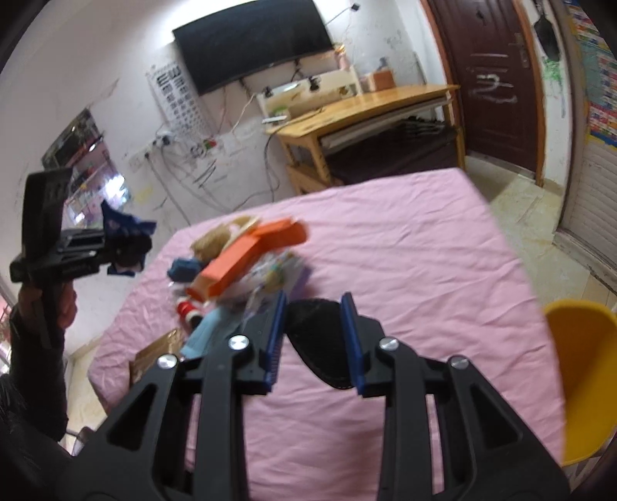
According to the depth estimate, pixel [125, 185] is 46 inches from the camera.
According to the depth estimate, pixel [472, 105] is 54 inches from the camera.
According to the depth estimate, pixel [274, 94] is 49 inches from the camera.
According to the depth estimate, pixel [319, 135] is 37 inches from the camera.
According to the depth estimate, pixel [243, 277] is 9 inches from the camera.
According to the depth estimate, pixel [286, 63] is 48 inches from the camera.
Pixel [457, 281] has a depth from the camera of 7 inches.
